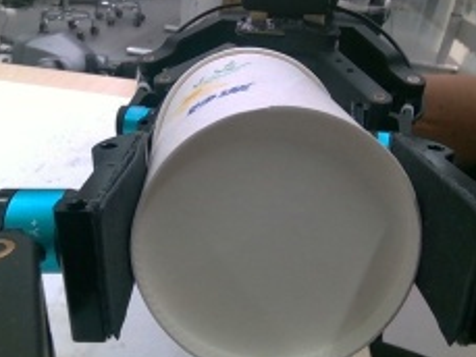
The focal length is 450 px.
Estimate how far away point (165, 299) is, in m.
0.085
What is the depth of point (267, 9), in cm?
21.3
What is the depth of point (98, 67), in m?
2.018
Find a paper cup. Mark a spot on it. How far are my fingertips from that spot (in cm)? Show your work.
Where the fingertips would meet: at (265, 191), depth ≈ 11.4 cm
Paper cup: at (277, 229), depth ≈ 8.3 cm
Forward = object depth - fingertip depth = 8.3 - 11.4 = -3.1 cm
Right of the fingertips ≈ 0.0 cm
Down from the fingertips ≈ 0.5 cm
Total distance = sqrt(forward^2 + right^2 + down^2) = sqrt((-3.1)^2 + 0.0^2 + 0.5^2) = 3.1 cm
